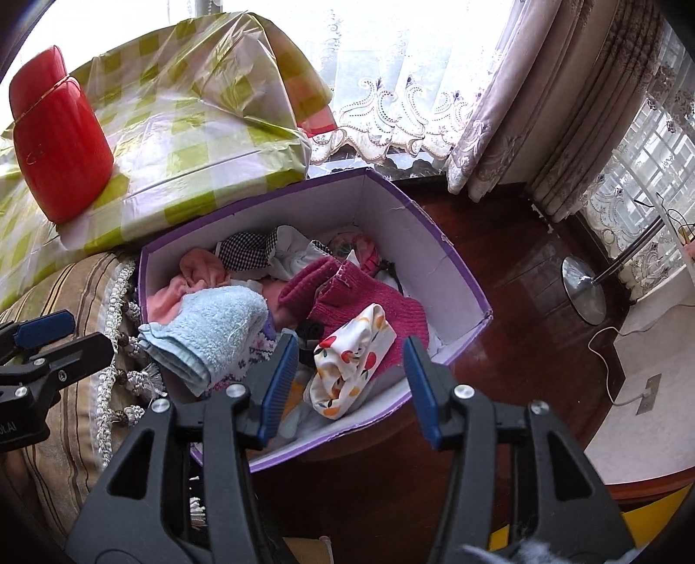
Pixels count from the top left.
less depth (pixel (279,316) vs pixel (478,245))	Pixel (279,316).
camera-nearest of pixel (159,437) and pixel (526,391)	Pixel (159,437).
further back: pixel (209,165) or pixel (325,222)	Pixel (325,222).
pixel (321,325) / pixel (209,165) distance	219 millimetres.
camera-to-pixel (321,325) distance	268 millimetres.
